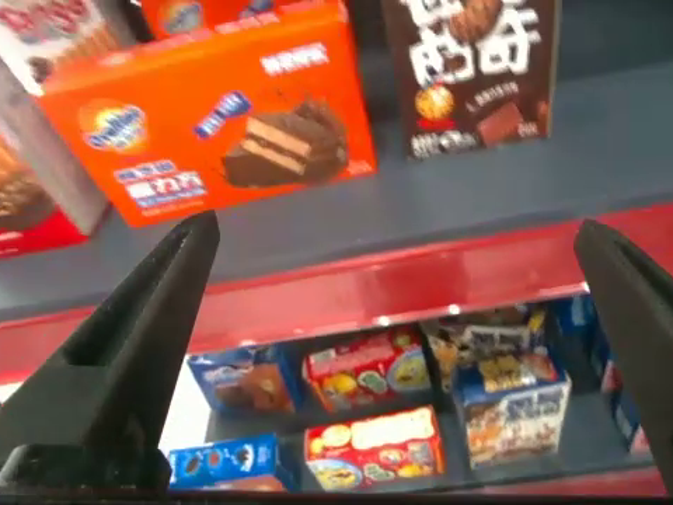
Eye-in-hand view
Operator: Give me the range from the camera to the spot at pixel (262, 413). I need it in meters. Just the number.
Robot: 0.623
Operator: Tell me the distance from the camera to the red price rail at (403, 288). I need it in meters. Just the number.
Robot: 0.242
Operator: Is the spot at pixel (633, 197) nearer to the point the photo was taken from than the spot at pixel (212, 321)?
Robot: Yes
